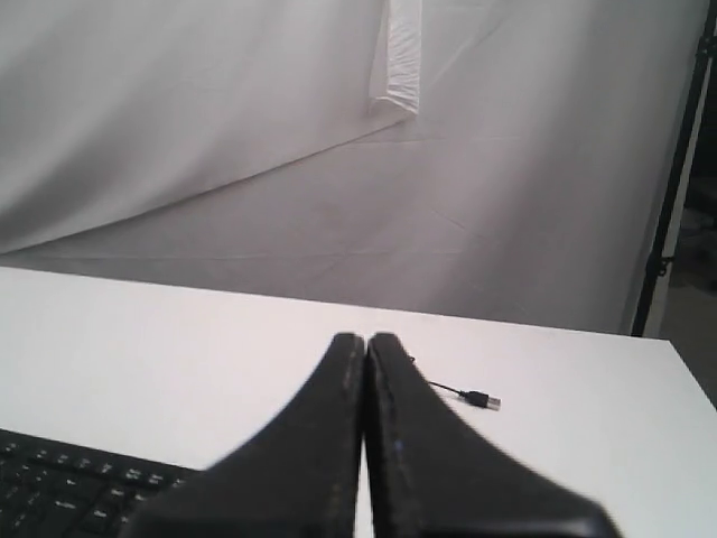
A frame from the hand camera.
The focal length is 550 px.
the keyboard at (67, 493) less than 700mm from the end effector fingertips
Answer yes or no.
yes
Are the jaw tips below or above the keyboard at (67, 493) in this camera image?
above
